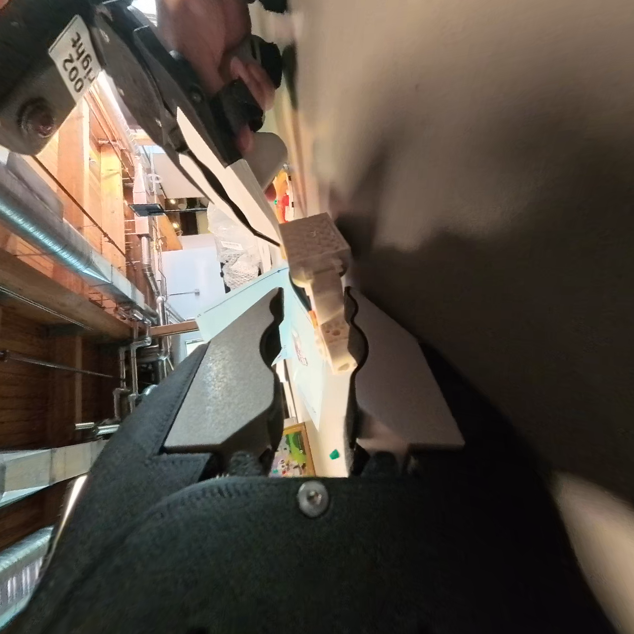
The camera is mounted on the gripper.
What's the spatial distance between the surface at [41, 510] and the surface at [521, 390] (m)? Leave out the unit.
4.788
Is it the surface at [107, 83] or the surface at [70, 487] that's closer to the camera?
surface at [70, 487]
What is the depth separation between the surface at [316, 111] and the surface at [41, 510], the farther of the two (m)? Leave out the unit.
2.811
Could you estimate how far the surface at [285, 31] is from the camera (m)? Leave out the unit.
0.195
